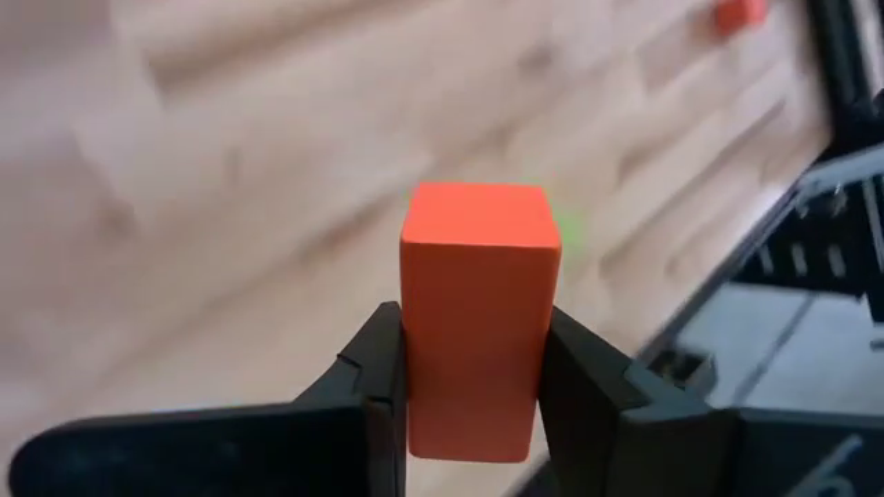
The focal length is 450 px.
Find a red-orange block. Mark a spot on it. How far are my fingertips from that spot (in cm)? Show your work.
Where the fingertips would meet: pixel (486, 330), depth ~ 11.0 cm
Red-orange block: pixel (477, 278), depth ~ 8.4 cm
Ahead = object depth - fingertip depth = 8.4 - 11.0 = -2.6 cm
Right of the fingertips ~ -0.4 cm
Down from the fingertips ~ -1.4 cm
Straight-line distance = sqrt(ahead**2 + right**2 + down**2) = sqrt((-2.6)**2 + (-0.4)**2 + (-1.4)**2) = 3.0 cm
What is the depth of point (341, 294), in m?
0.25
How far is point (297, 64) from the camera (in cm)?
23.3
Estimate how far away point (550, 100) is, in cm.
32.0
